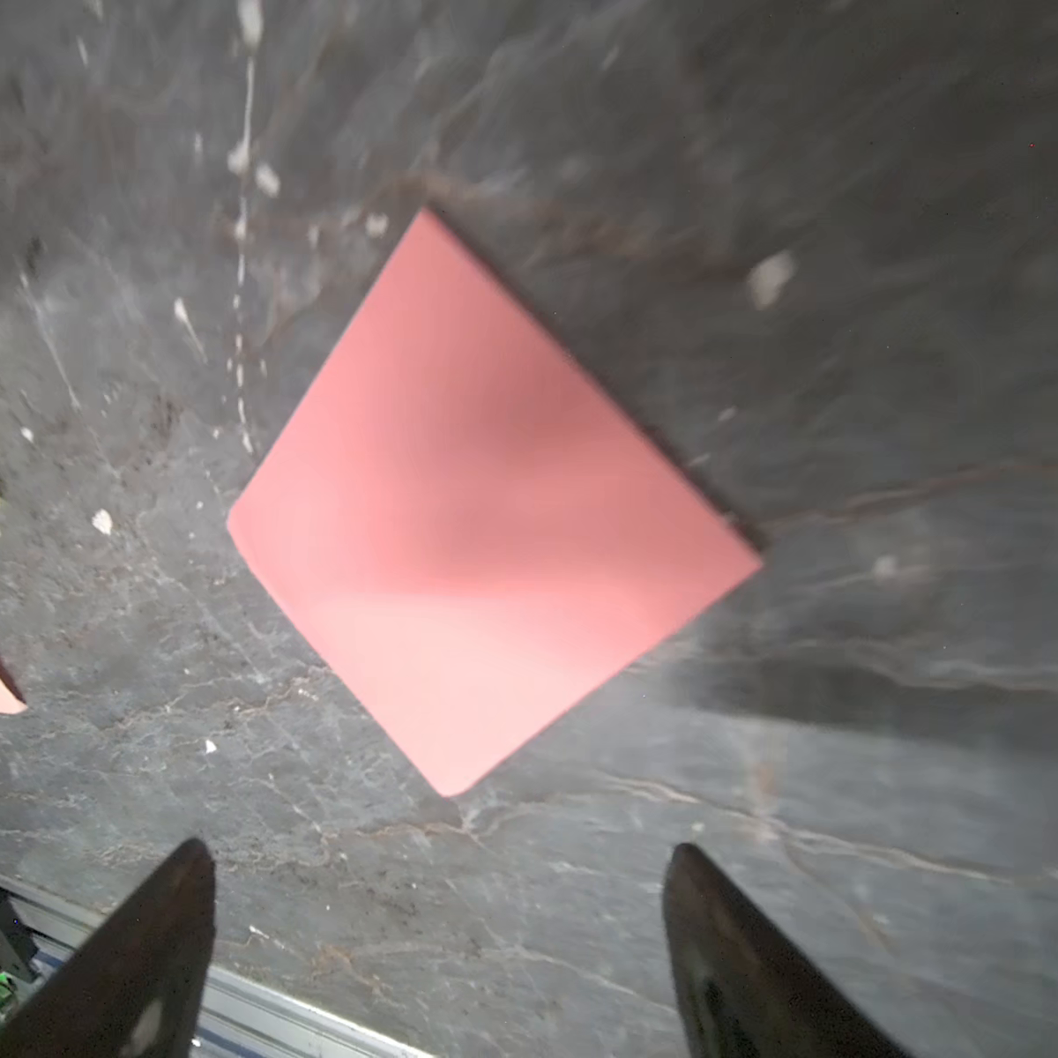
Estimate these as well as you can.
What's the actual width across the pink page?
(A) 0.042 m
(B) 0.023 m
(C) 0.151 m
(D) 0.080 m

D

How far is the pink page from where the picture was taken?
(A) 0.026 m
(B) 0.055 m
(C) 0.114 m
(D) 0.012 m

C

